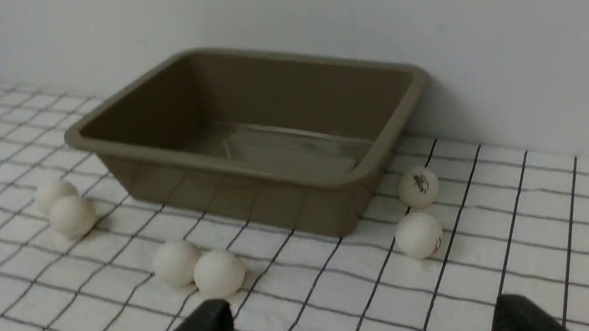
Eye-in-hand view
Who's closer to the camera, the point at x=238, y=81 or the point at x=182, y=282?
The point at x=182, y=282, I think.
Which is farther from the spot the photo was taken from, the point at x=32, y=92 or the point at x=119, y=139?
The point at x=32, y=92, it's more distant.
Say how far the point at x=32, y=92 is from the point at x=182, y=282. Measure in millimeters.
approx 512 mm
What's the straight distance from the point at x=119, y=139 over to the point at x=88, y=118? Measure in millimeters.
Close to 37 mm.
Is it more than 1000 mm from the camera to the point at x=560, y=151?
No.
